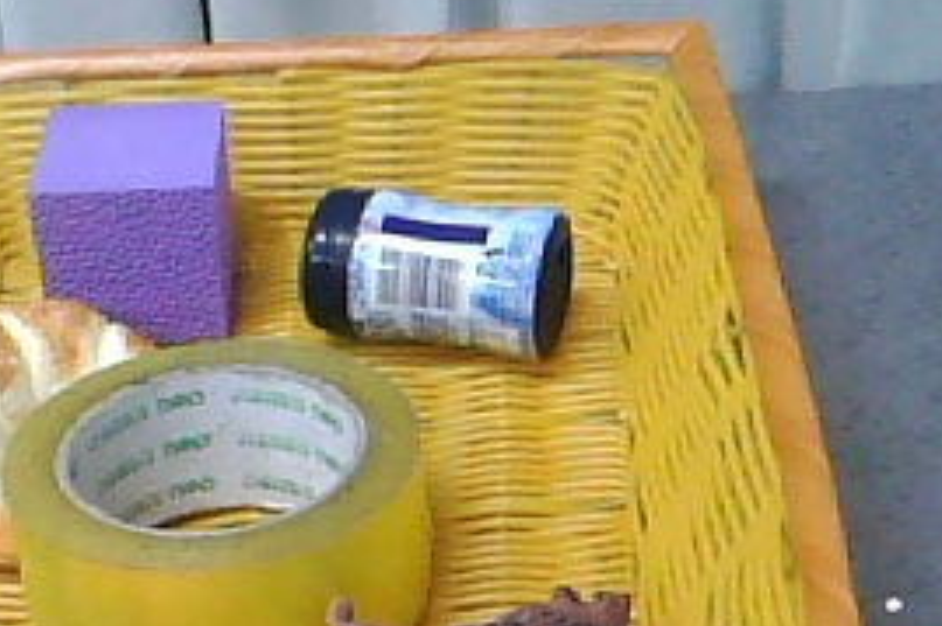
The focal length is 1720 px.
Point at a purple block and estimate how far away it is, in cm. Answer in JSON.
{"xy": [134, 208], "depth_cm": 54.2}
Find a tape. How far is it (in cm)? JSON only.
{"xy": [211, 487], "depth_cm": 50.4}
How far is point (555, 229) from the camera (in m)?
0.528
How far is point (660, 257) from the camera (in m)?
0.543
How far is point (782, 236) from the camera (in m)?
0.630
